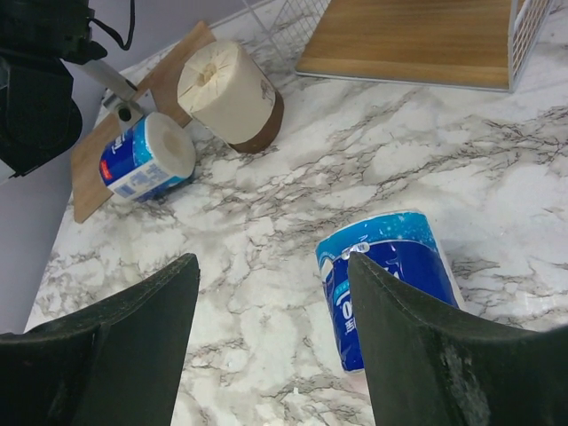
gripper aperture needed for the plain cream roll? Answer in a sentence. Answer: It measures about 4.1 in.
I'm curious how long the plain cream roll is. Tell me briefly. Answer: Best guess, 6.3 in.
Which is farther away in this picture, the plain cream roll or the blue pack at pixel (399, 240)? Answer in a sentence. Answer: The plain cream roll is deeper.
